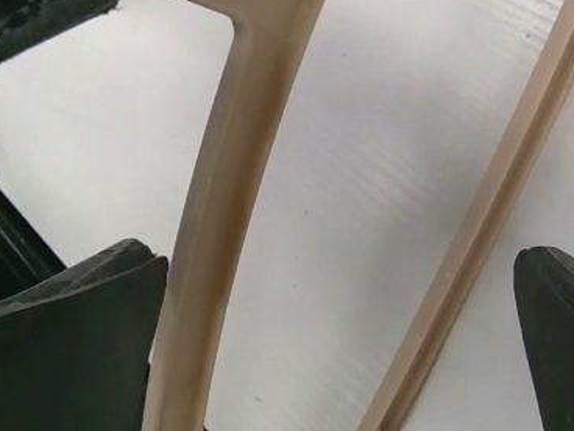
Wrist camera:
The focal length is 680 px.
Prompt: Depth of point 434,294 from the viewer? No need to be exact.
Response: Roughly 9 in.

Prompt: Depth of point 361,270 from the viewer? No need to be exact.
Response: Roughly 10 in.

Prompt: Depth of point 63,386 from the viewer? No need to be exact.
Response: Roughly 4 in.

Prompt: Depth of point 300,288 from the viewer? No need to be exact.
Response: Roughly 11 in.

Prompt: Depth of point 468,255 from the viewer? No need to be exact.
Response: Roughly 9 in.

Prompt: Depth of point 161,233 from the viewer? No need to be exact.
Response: Roughly 12 in.

